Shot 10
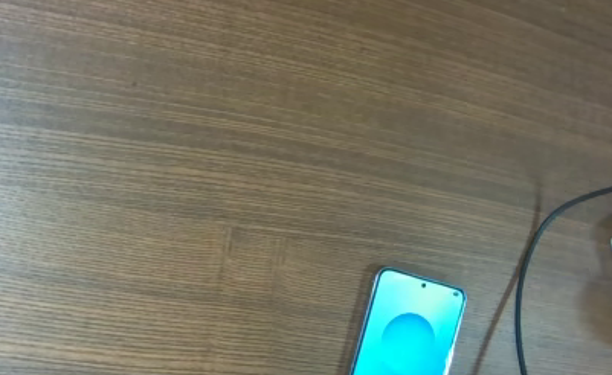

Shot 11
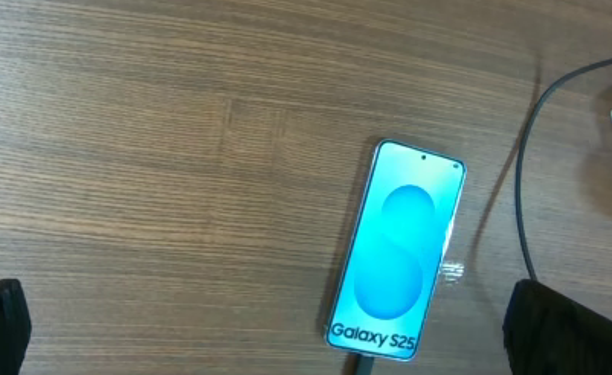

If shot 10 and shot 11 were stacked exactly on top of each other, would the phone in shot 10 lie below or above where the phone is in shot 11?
below
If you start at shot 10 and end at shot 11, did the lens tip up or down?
down
